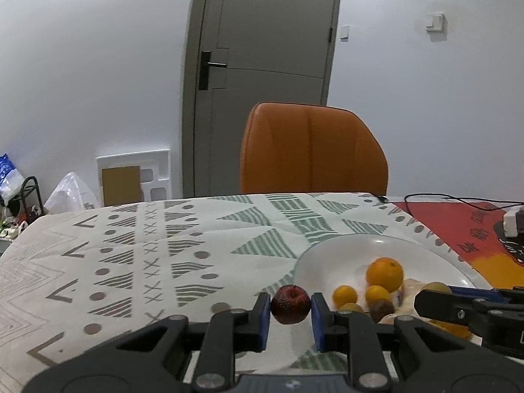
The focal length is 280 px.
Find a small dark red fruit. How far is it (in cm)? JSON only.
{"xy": [290, 308], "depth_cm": 13.5}
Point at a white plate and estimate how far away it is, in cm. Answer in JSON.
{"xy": [325, 257], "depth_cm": 29.3}
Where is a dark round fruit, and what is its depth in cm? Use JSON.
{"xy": [381, 308], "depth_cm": 23.8}
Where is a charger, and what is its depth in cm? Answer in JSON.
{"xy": [519, 223], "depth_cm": 47.1}
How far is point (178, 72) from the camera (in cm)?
124.3
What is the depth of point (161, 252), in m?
0.308
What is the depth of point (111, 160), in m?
1.298
